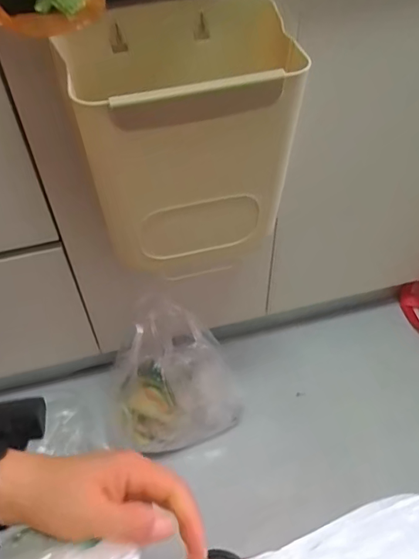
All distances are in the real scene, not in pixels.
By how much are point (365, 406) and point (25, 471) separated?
2.585 feet

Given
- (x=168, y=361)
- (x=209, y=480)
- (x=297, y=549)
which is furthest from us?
(x=209, y=480)

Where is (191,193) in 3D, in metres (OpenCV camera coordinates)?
(-0.019, -0.089, 0.469)

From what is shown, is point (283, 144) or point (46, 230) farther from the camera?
point (46, 230)

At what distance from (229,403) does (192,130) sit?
2.054 feet

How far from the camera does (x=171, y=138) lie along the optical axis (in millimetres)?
404

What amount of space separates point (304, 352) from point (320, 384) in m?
0.077

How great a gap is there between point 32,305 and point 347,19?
0.641 metres

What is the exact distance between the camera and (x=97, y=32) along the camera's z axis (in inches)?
17.15

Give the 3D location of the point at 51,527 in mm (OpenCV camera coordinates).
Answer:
(-111, 174, 323)

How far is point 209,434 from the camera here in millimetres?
917

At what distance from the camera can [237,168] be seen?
0.454 metres

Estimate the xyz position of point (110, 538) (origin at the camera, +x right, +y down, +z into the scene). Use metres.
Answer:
(-0.066, 0.172, 0.308)

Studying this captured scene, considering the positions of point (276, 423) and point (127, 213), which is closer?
point (127, 213)

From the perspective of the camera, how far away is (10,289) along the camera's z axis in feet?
2.427

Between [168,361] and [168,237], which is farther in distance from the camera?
[168,361]

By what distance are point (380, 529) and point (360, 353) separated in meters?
0.657

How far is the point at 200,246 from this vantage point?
54.1 cm

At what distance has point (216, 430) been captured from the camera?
0.921 meters

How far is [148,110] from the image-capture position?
0.367m

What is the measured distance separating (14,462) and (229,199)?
315 millimetres

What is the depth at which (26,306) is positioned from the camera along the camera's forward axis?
776 mm

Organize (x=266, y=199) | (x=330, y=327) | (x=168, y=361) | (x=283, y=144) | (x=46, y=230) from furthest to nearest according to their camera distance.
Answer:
(x=330, y=327)
(x=168, y=361)
(x=46, y=230)
(x=266, y=199)
(x=283, y=144)
